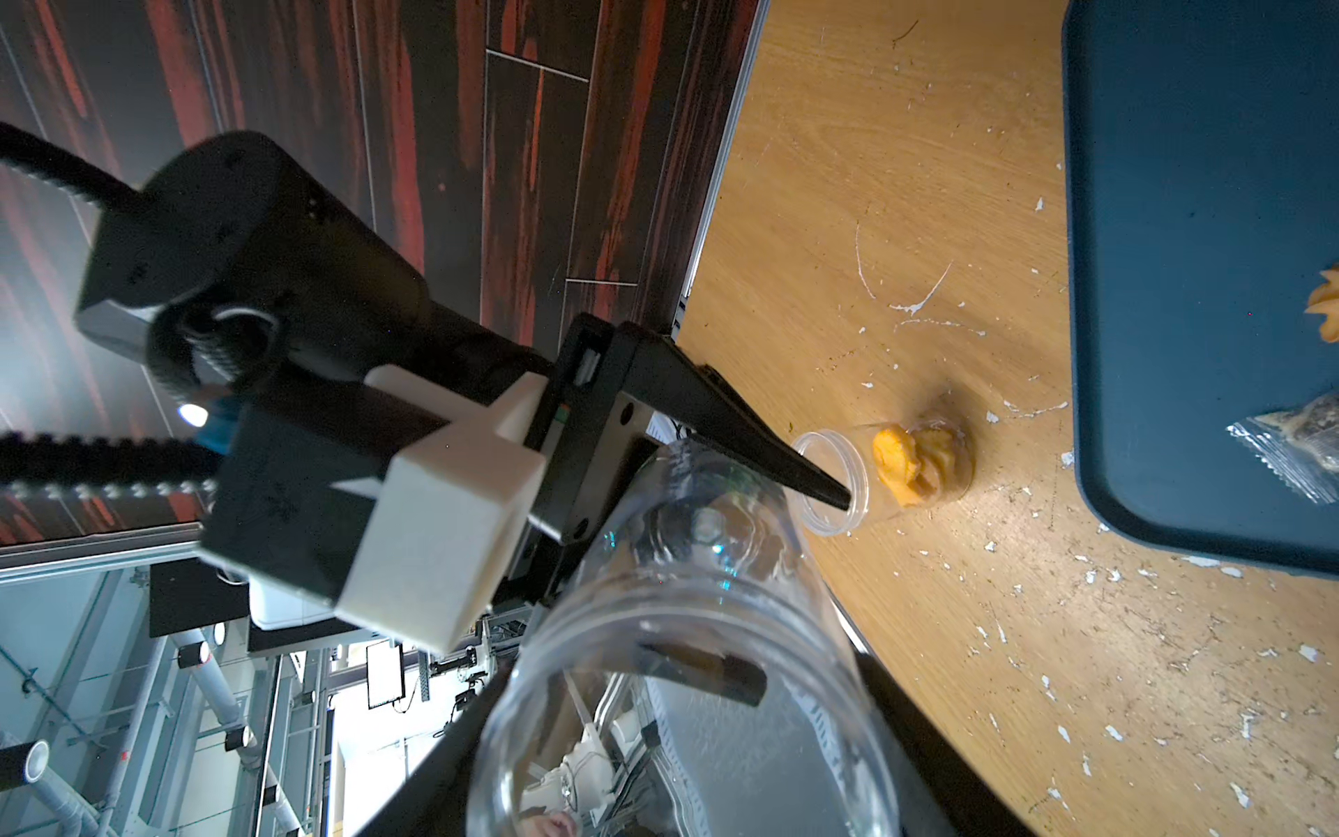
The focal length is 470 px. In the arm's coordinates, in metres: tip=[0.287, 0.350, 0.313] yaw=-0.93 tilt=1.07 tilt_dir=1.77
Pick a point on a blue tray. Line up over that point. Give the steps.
Blue tray: pixel (1201, 88)
Where the gripper would land: (1168, 497)
Gap right in the picture ≈ 0.002 m
Gap up in the picture ≈ 0.192 m
Picture right, in the arm's axes = (cos(yaw), sin(yaw)) = (cos(-0.93), sin(-0.93)) = (0.598, -0.802)
Picture up, in the arm's axes = (-sin(yaw), cos(yaw)) = (0.802, 0.598)
Move = gap right · picture right + gap up · picture up = 0.002 · (0.598, -0.802) + 0.192 · (0.802, 0.598) = (0.155, 0.113) m
Target = tip + move = (0.287, 0.350) + (0.155, 0.113) = (0.442, 0.463) m
Distance to move = √(0.155² + 0.113²) = 0.192 m
Lined up before moving (within 0.02 m)? 0.192 ≥ 0.02, so no
